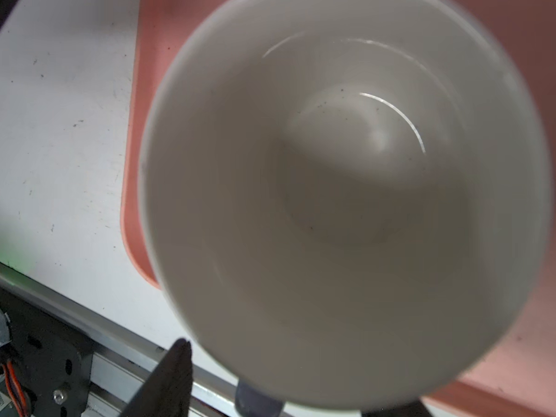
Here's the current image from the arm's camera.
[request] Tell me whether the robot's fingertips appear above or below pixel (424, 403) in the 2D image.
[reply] Above
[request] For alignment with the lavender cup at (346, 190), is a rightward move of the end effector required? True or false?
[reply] True
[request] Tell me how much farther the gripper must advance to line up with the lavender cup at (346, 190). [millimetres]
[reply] 57
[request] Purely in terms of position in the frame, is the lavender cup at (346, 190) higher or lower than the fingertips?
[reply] Higher
